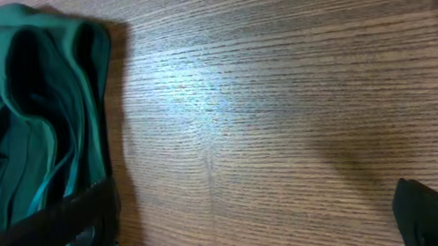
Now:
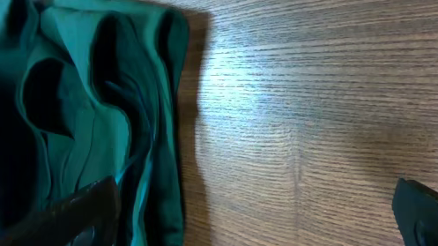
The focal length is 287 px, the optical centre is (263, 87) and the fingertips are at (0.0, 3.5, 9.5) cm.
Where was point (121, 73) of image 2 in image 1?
[47, 85]
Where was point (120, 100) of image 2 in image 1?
[44, 110]
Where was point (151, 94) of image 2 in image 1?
[76, 103]
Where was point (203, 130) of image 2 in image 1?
[129, 133]
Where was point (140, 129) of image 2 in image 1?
[68, 135]
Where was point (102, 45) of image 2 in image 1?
[23, 58]
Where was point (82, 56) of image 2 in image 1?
[0, 71]
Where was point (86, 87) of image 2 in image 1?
[6, 101]
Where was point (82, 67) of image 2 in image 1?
[1, 81]
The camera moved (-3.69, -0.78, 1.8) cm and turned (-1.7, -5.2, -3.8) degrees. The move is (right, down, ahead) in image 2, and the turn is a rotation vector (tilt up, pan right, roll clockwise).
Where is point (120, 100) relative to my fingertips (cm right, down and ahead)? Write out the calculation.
Same point in image 1: (44, 110)
Lens distortion: small
Without the rotation = (44, 110) rotated by (1.7, 5.2, 3.8) degrees = (82, 87)
Shift in x = 82 − 120 = -38 px
Pixels from centre = 82 − 263 = -181 px
Depth = (focal length × move right − pixels from centre × move ahead) ÷ shift = (287 × (-3.69) − (-181) × 1.8) ÷ (-38) = (-1059.03 − (-325.8)) ÷ (-38) = -733.23 ÷ (-38) = 19.3 cm
Right of the camera = (x − centre x) × depth ÷ focal length = (120 − 263) × 19.3 ÷ 287 = -9.6 cm
Down from the camera = (y − centre y) × depth ÷ focal length = (100 − 87) × 19.3 ÷ 287 = 0.9 cm
From the fingertips = (right, down, depth) − fingertips = (-9.6, 0.9, 19.3) − (0.0, 3.5, 9.5) = (-9.6, -2.6, 9.8) cm
Between the fingers? no
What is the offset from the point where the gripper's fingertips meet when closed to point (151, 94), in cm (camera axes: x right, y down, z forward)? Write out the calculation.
Same point in image 1: (76, 103)
Lens distortion: small
Without the rotation = (76, 103) rotated by (1.7, 5.2, 3.8) degrees = (111, 83)
Shift in x = 111 − 151 = -40 px
Pixels from centre = 111 − 263 = -152 px
Depth = (focal length × move right − pixels from centre × move ahead) ÷ shift = (287 × (-3.69) − (-152) × 1.8) ÷ (-40) = (-1059.03 − (-273.6)) ÷ (-40) = -785.43 ÷ (-40) = 19.6 cm
Right of the camera = (x − centre x) × depth ÷ focal length = (151 − 263) × 19.6 ÷ 287 = -7.6 cm
Down from the camera = (y − centre y) × depth ÷ focal length = (94 − 87) × 19.6 ÷ 287 = 0.5 cm
From the fingertips = (right, down, depth) − fingertips = (-7.6, 0.5, 19.6) − (0.0, 3.5, 9.5) = (-7.6, -3.0, 10.1) cm
Between the fingers? no
